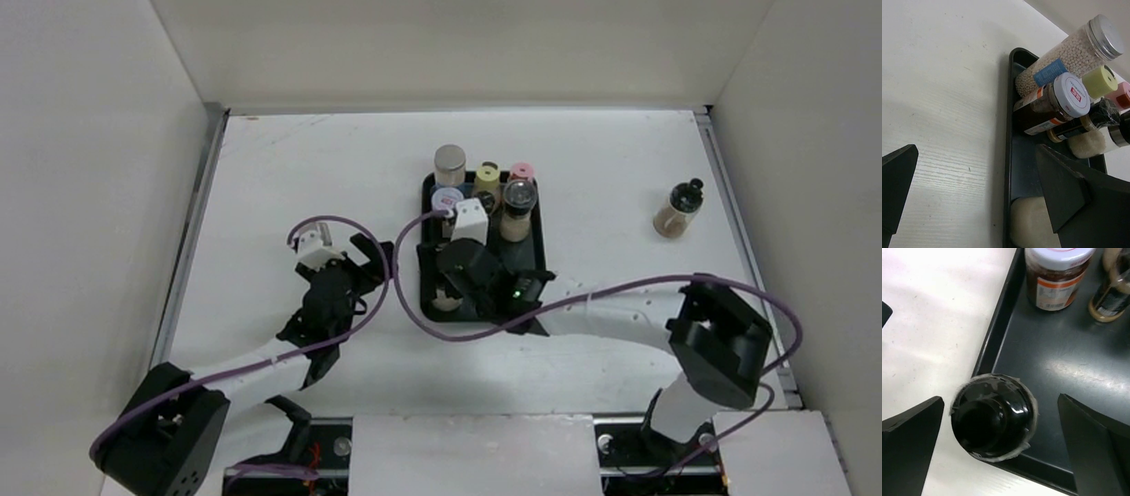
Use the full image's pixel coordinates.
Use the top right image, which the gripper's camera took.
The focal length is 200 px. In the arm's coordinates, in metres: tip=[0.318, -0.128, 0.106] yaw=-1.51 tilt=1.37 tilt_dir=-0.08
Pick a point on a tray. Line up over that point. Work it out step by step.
Tray: at (1007, 155)
Going straight down, the gripper lands at: (928, 173)
Error right in the picture ≈ 0.094 m
Error up in the picture ≈ 0.029 m
Picture right, in the arm's axes = (cos(yaw), sin(yaw)) = (cos(-1.51), sin(-1.51)) = (0.061, -0.998)
Picture up, in the arm's axes = (-sin(yaw), cos(yaw)) = (0.998, 0.061)
Move = error right * picture right + error up * picture up = 0.094 * (0.061, -0.998) + 0.029 * (0.998, 0.061) = (0.035, -0.092) m
Goal = tip + move = (0.318, -0.128) + (0.035, -0.092) = (0.353, -0.220) m
Distance to move = sqrt(0.035^2 + (-0.092)^2) = 0.098 m
Lined up already (within 0.02 m)? 0.098 >= 0.02, so no
